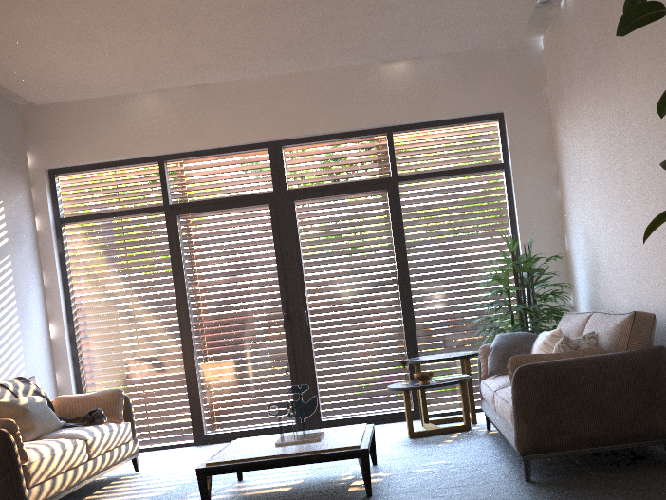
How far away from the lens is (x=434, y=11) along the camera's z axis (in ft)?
22.6

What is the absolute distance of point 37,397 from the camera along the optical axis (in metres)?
6.49

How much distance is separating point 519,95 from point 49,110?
181 inches

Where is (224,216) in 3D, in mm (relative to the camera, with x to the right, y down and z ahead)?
(-1081, -323, 8574)

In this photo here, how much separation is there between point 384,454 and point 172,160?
3.89 metres

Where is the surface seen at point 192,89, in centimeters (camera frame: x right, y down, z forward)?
(-137, -155, 851)

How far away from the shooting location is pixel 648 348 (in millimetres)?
4752

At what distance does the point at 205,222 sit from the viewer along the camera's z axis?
8582mm

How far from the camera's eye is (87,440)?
613 centimetres

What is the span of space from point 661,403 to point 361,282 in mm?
4099

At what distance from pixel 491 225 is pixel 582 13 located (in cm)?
237

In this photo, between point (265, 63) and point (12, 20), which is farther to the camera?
point (265, 63)

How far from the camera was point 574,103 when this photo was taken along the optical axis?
7.20 m

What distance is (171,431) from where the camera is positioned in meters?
8.46

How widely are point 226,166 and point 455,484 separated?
4.66 meters

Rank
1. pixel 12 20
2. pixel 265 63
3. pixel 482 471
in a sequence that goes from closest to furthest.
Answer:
pixel 482 471
pixel 12 20
pixel 265 63

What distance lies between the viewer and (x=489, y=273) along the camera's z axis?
832 centimetres

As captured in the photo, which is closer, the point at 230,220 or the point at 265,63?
the point at 265,63

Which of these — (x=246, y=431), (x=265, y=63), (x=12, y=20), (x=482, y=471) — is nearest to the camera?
(x=482, y=471)

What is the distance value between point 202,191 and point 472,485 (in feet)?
15.6

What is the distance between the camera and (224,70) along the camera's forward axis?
782cm

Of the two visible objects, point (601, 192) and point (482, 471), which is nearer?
point (482, 471)

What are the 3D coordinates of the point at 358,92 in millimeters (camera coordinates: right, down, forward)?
(252, -1523, 8382)
